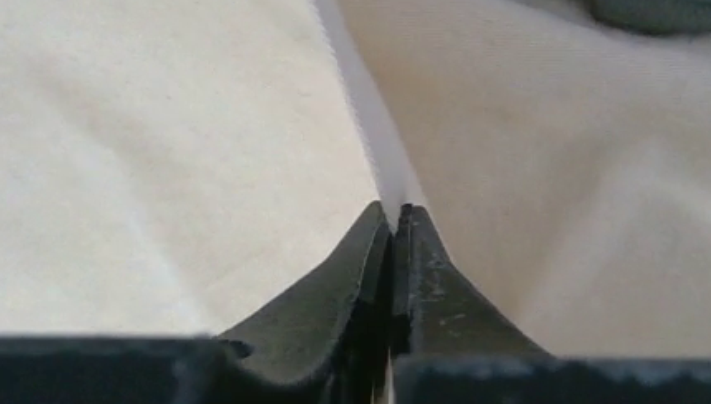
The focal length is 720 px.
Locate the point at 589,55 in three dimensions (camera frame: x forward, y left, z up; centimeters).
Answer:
(16.9, -5.8, 3.6)

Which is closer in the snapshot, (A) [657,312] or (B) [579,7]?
(B) [579,7]

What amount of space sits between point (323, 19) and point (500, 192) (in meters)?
0.067

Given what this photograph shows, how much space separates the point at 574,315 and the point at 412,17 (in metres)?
0.097

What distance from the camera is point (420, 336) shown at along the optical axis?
0.264ft

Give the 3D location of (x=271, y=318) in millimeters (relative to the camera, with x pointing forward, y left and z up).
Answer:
(89, 10, -14)

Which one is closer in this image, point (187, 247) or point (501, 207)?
point (501, 207)

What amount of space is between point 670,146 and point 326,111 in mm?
92

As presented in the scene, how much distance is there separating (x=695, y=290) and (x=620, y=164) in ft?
0.143

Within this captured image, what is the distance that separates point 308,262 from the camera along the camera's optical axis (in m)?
0.215

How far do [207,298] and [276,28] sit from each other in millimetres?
88

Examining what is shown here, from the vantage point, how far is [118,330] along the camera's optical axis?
0.795 feet

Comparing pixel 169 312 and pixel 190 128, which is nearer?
pixel 190 128

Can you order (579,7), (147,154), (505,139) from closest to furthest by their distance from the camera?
1. (579,7)
2. (505,139)
3. (147,154)

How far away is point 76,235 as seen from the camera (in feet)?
0.762

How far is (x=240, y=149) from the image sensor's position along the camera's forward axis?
0.207 m

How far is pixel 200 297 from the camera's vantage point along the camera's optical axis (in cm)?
22.9

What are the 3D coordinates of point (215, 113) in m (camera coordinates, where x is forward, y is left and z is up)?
(0.205, 0.039, 0.025)

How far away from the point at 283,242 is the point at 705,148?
0.120 meters

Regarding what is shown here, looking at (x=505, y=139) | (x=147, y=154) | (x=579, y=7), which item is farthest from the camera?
(x=147, y=154)

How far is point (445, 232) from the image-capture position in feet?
0.662

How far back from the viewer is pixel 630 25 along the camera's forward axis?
161 millimetres

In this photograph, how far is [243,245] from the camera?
0.716ft
